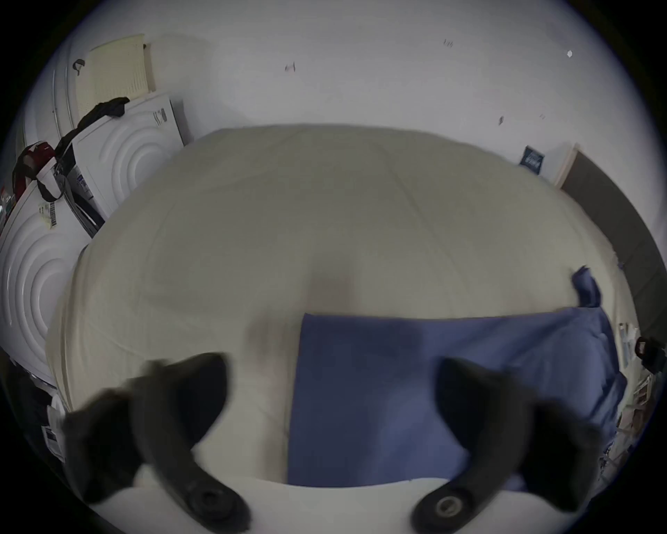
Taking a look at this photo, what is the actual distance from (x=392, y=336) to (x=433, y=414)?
82mm

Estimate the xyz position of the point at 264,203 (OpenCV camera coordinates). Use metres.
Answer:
(-0.109, -0.100, 0.285)

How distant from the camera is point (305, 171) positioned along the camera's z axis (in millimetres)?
348

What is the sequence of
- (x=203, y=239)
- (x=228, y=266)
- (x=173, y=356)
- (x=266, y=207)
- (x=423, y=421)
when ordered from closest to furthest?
1. (x=423, y=421)
2. (x=173, y=356)
3. (x=228, y=266)
4. (x=203, y=239)
5. (x=266, y=207)

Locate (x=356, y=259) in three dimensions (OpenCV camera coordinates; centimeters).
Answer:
(2.5, -0.9, 21.9)

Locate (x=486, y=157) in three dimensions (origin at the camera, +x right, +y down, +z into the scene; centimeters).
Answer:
(57.5, -41.7, 52.1)

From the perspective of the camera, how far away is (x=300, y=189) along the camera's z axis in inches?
12.09

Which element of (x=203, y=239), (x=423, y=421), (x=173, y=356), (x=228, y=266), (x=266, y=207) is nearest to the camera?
(x=423, y=421)

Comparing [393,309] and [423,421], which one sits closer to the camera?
[423,421]

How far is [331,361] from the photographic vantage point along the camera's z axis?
15.4 cm

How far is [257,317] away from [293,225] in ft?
0.429

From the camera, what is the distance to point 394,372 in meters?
0.147

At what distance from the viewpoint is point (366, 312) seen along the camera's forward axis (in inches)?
7.14

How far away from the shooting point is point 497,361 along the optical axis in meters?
0.141

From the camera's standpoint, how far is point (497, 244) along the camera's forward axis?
23.8 centimetres

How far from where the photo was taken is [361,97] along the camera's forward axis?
2.021 feet

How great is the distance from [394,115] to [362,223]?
748mm

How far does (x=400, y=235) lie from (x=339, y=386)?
18.8 cm

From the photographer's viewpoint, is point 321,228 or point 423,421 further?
point 321,228

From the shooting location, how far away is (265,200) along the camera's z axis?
28.9 cm

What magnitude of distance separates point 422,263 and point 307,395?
7.21 inches

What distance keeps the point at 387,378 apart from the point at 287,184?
32.1 cm

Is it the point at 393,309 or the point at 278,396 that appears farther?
the point at 393,309
